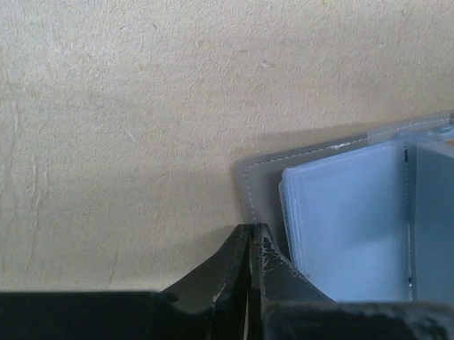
With respect to the gripper tips, the lateral displacement of the card holder at pixel [403, 218] is 71 mm right.
